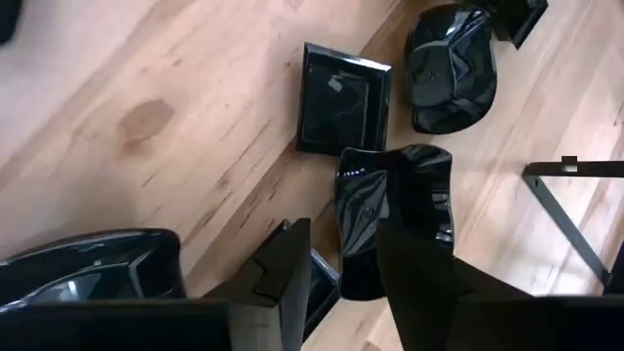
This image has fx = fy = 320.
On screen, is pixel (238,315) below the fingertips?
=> yes
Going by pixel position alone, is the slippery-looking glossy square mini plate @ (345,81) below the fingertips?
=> no
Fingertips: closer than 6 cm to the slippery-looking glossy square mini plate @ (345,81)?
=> no
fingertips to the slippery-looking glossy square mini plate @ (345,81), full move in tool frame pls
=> right 0.7 cm, up 4.2 cm, forward 11.0 cm
